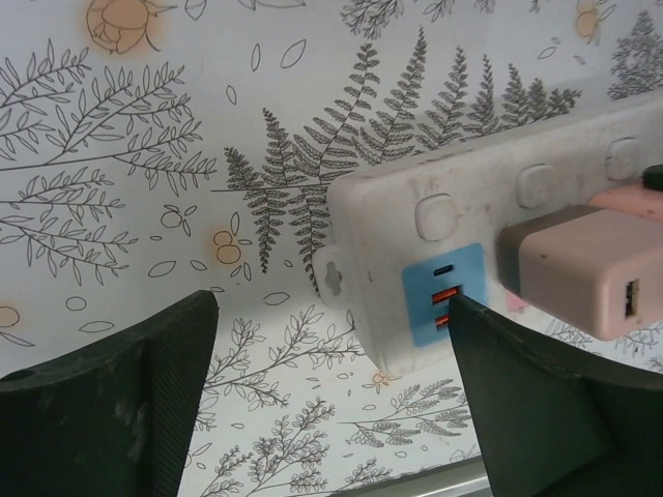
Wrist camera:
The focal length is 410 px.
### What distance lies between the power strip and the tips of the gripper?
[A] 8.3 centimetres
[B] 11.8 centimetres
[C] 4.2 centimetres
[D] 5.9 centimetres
C

